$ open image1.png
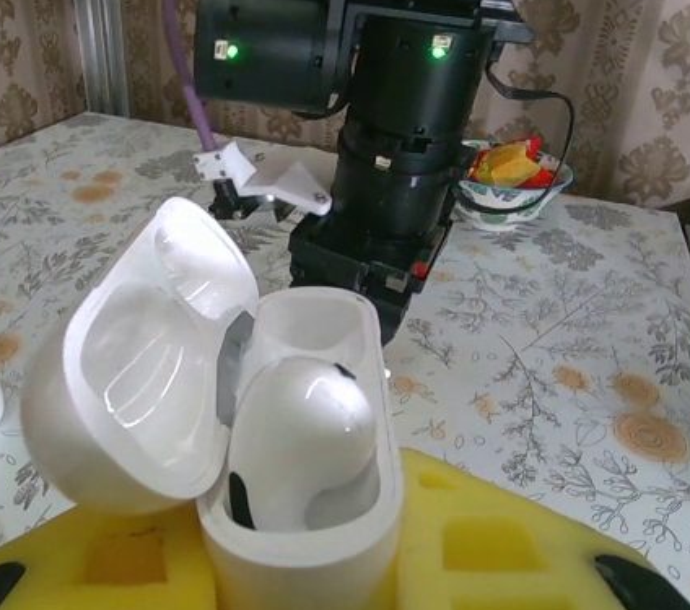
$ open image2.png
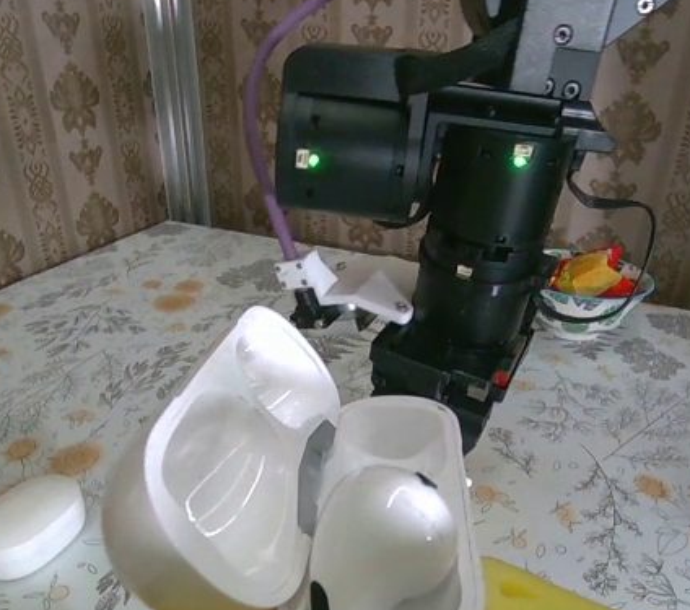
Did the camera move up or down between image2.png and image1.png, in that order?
down

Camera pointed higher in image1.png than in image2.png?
no

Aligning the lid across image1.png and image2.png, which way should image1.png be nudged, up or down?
down

